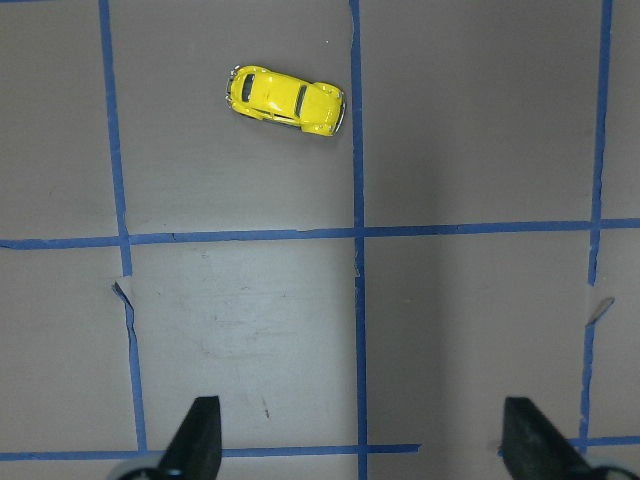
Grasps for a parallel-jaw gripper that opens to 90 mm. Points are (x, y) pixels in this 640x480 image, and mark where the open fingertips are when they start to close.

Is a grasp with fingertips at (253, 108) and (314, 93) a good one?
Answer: No

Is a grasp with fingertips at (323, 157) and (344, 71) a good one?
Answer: No

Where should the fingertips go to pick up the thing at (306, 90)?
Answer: [[280, 134], [294, 69]]

